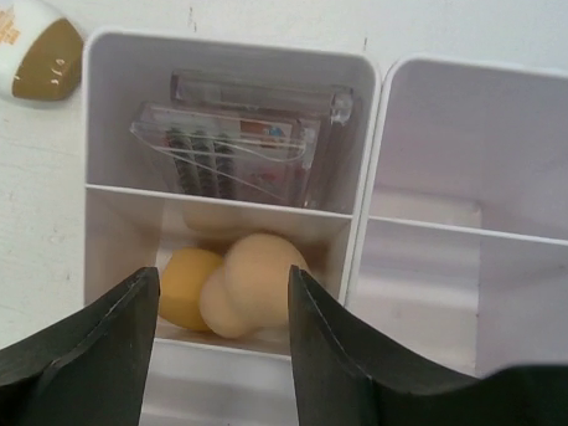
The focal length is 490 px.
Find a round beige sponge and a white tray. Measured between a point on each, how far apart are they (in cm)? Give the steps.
Round beige sponge: pixel (259, 262), depth ≈ 19.5 cm
White tray: pixel (485, 247), depth ≈ 17.8 cm
Difference in the image plane ≈ 8.3 cm
Depth difference = 19.5 − 17.8 = 1.7 cm
Total distance = √(difference in the image plane² + depth difference²) = √(8.3² + 1.7²) = 8.5 cm
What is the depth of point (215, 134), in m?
0.178
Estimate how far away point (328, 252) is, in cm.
20.0
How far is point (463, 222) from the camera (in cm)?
27.4
